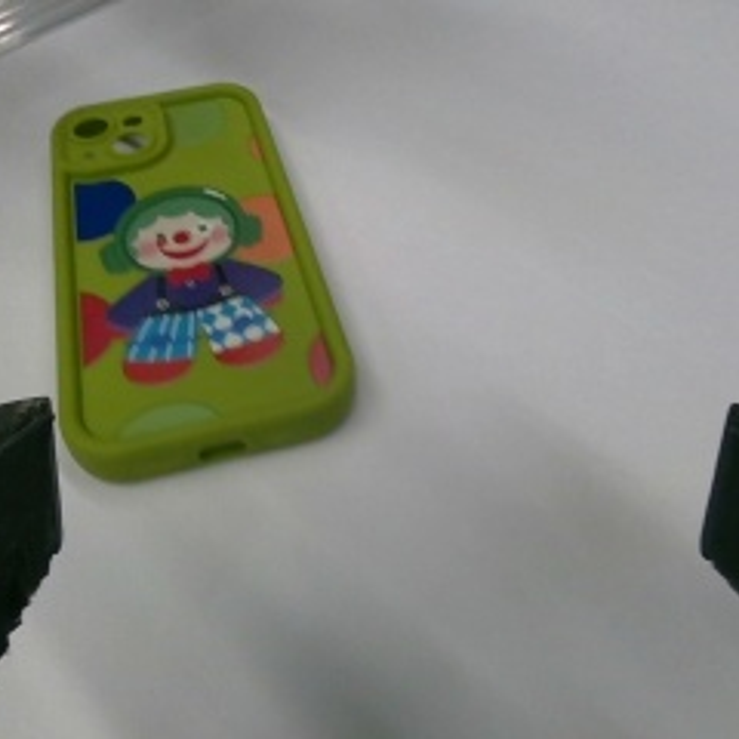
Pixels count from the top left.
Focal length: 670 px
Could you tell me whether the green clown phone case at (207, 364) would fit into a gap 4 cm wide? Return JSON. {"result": false}
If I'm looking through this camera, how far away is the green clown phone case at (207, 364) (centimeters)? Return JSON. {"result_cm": 17.4}
